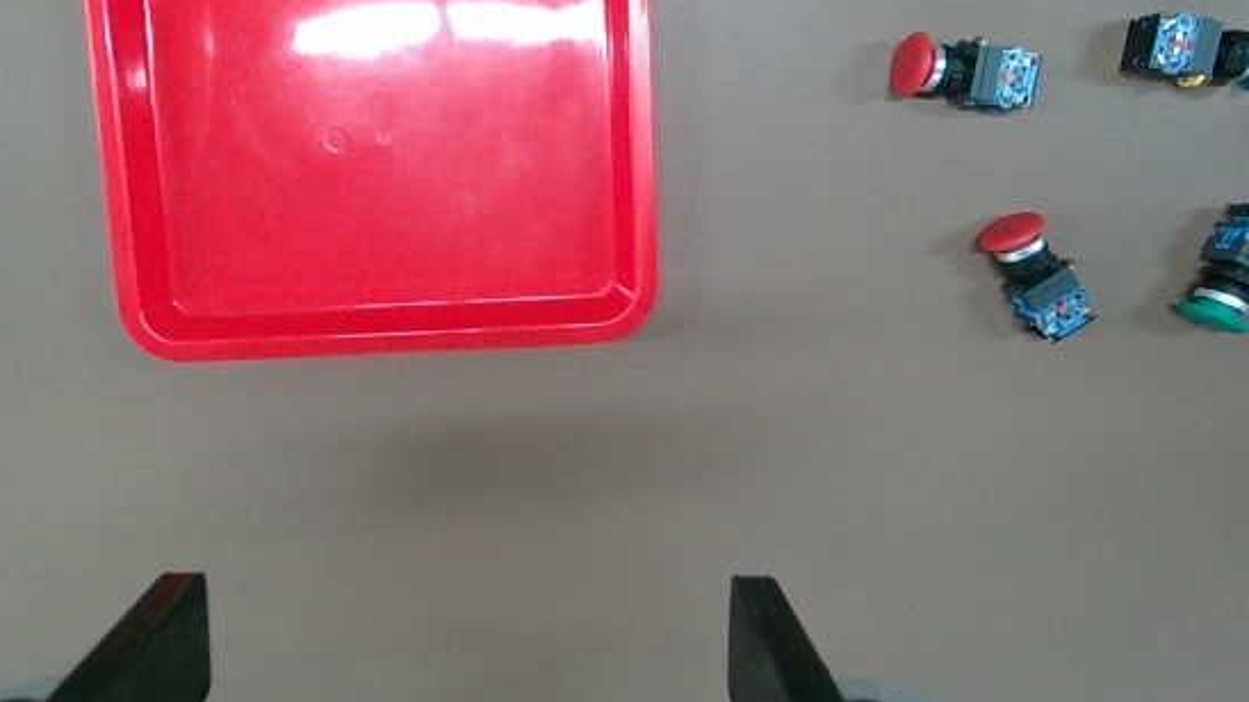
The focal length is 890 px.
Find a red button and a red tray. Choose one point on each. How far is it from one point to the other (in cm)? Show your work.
Red button: at (1013, 233), depth ~ 54.1 cm
Red tray: at (374, 115), depth ~ 55.1 cm
Gap across the image ~ 40.1 cm
Depth gap = 55.1 - 54.1 = 1.0 cm
Total distance = sqrt(gap across the image**2 + depth gap**2) = sqrt(40.1**2 + 1.0**2) = 40.1 cm
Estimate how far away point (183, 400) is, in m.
0.576
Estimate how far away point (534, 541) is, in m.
0.591
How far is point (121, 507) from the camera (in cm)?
58.7
